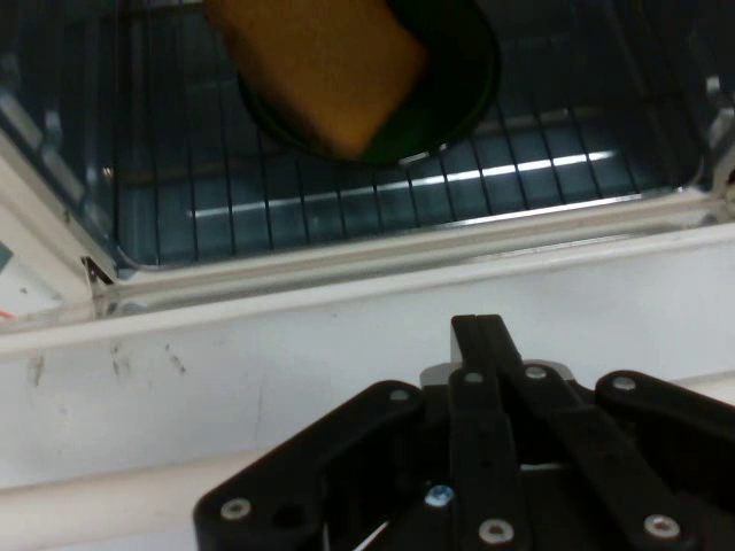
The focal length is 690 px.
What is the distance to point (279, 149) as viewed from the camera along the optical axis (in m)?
0.490

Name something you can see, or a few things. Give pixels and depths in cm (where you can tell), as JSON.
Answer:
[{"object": "wire rack", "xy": [482, 185]}, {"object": "dark round dish", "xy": [459, 80], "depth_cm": 43.6}]

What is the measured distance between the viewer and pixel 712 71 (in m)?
0.419

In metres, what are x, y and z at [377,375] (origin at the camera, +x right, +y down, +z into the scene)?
(0.006, 0.065, 0.445)

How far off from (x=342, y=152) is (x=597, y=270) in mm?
194

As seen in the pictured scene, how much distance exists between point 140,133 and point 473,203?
24.2 cm

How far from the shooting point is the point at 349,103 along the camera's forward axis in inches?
16.68

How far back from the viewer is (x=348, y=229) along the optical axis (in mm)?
471

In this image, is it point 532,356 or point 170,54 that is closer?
point 532,356

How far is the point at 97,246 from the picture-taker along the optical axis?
38.9 cm

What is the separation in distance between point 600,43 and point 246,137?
26.6cm

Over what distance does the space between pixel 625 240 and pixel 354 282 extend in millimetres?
181

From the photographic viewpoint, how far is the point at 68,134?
0.381m

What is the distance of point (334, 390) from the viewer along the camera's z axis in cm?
44.3

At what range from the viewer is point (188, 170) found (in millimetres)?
486

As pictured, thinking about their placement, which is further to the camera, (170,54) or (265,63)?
(170,54)

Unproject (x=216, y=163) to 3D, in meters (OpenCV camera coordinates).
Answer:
(-0.106, -0.078, 0.488)
